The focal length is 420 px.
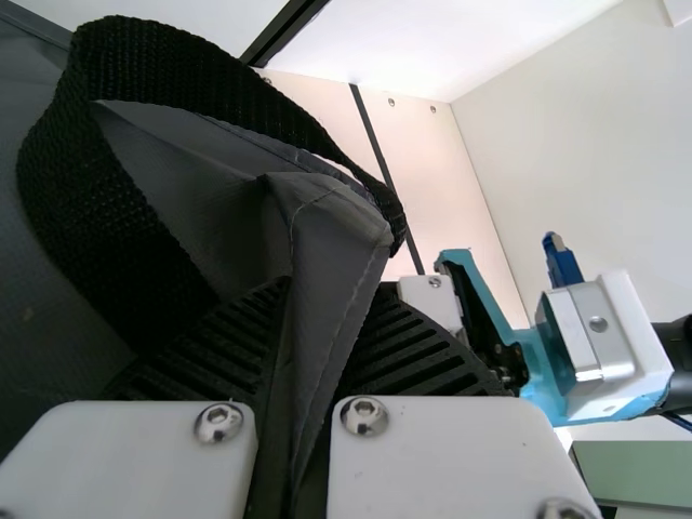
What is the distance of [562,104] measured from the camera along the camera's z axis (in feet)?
2.339

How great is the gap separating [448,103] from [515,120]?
13.9cm

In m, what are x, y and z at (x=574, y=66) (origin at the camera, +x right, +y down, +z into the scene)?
(0.377, -0.308, 0.690)

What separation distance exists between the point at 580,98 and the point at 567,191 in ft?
0.509

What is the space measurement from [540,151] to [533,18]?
23.2 cm

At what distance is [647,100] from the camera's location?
0.638 metres

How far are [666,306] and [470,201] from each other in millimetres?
362

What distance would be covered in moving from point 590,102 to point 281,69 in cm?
51.1

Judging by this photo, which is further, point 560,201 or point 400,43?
point 560,201

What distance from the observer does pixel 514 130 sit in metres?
0.775

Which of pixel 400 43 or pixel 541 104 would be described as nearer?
pixel 400 43

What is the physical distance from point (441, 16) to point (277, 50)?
211 millimetres

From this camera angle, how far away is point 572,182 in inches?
28.78

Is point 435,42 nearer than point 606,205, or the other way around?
point 435,42

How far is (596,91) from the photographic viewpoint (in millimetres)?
678

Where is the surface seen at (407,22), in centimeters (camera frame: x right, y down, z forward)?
(7.3, -27.6, 50.0)

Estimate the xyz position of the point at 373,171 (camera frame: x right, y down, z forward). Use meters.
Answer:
(0.038, -0.113, 0.587)

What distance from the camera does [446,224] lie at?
0.698 metres

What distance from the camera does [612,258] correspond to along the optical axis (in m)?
0.718

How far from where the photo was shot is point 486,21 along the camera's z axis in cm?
56.3

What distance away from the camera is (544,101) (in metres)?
0.731
